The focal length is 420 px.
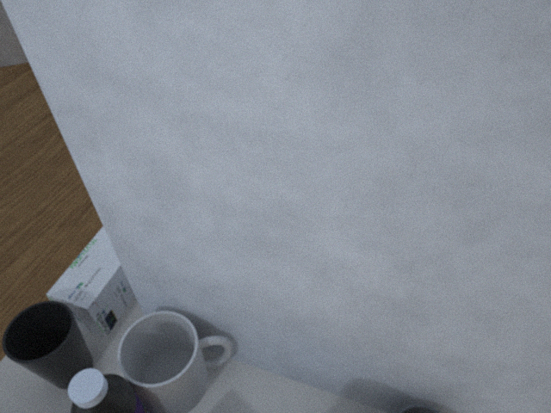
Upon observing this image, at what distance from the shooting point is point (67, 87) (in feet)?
0.940

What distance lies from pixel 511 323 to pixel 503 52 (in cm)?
21.4

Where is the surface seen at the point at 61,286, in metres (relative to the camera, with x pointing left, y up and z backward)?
(0.270, -0.101, -0.527)

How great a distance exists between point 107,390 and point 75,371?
0.478 feet

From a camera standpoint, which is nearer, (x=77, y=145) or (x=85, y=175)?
(x=77, y=145)

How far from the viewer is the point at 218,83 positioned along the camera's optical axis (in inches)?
9.56

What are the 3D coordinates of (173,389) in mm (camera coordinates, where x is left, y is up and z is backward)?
(107, -193, -439)

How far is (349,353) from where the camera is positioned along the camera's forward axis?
16.80 inches

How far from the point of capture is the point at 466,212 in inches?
9.84

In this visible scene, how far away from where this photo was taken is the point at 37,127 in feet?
6.790

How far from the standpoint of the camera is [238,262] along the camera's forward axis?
0.374 metres

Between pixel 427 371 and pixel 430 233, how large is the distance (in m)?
0.195

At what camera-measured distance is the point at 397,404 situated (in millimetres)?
477

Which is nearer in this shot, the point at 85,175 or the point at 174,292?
the point at 85,175

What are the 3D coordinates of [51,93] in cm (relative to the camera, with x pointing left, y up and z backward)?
(16.0, 8.1, -29.6)

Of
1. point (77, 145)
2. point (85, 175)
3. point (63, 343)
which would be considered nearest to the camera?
point (77, 145)

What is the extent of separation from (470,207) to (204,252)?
0.749ft

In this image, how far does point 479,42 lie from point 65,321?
51.3cm

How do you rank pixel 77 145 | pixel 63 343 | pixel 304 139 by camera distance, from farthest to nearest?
1. pixel 63 343
2. pixel 77 145
3. pixel 304 139

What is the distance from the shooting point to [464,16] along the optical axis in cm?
17.7

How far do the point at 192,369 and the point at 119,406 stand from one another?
0.082 m

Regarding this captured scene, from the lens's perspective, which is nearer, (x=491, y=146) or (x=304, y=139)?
(x=491, y=146)

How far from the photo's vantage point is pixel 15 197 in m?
1.743
